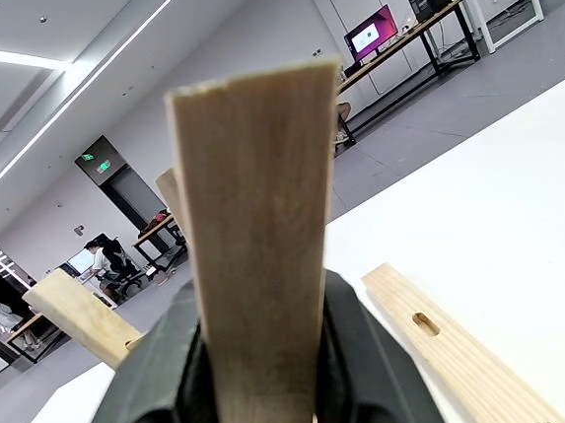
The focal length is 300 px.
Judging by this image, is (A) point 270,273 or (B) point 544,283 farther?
(B) point 544,283

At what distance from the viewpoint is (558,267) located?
234 mm

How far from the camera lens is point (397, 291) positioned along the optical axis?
294mm

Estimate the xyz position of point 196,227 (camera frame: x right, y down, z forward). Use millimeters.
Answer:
(-16, 3, 55)

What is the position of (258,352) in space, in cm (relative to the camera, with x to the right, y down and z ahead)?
(-0.5, 2.9, 5.9)

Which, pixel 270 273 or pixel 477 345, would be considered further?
pixel 477 345

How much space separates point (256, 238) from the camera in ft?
0.183

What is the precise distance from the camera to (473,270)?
10.96 inches

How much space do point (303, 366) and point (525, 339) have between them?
22.6 cm

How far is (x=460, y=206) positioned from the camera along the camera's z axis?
36.7 centimetres

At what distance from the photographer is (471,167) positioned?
42.0cm

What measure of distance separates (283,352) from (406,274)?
0.302 meters

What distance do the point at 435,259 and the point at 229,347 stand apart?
1.029ft

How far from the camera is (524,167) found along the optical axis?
35.7 cm

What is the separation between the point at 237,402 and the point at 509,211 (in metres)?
0.351

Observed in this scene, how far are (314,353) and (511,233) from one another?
0.313 meters

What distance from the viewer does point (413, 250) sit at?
350 mm

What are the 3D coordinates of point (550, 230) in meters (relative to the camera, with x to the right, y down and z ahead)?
(0.236, 0.017, 0.267)

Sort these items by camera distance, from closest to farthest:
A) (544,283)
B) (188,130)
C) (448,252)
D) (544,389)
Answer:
(188,130) < (544,389) < (544,283) < (448,252)

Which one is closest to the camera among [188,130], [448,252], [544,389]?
[188,130]

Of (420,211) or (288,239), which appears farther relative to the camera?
(420,211)

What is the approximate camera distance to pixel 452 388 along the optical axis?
19.5 centimetres
